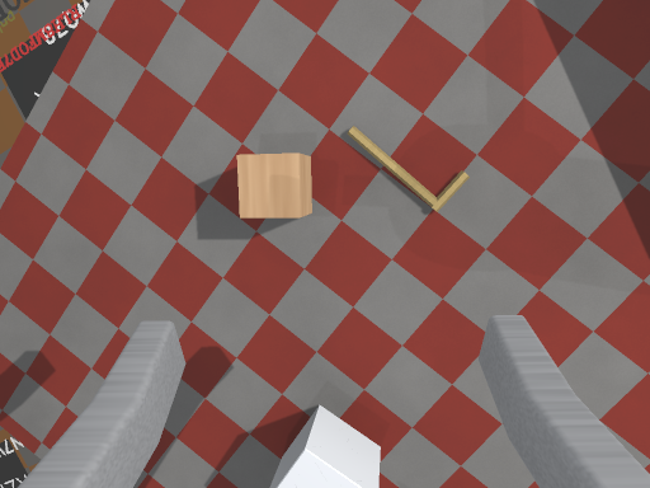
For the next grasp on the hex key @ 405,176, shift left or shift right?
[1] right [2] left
1
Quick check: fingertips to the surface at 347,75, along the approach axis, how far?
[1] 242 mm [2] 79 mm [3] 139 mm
3
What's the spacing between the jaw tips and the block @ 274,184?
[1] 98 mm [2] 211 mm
1
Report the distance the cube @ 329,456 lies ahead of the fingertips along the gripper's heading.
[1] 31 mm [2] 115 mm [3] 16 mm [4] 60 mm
1
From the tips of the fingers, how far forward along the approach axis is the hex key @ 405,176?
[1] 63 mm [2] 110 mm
2
